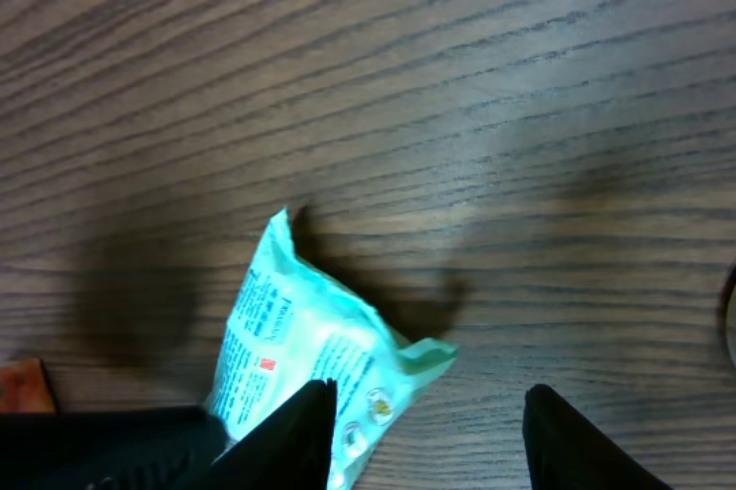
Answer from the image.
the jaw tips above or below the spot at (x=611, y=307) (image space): below
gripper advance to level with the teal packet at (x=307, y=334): 4.8 cm
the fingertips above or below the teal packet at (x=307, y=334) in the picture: below
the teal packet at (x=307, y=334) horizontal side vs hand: left
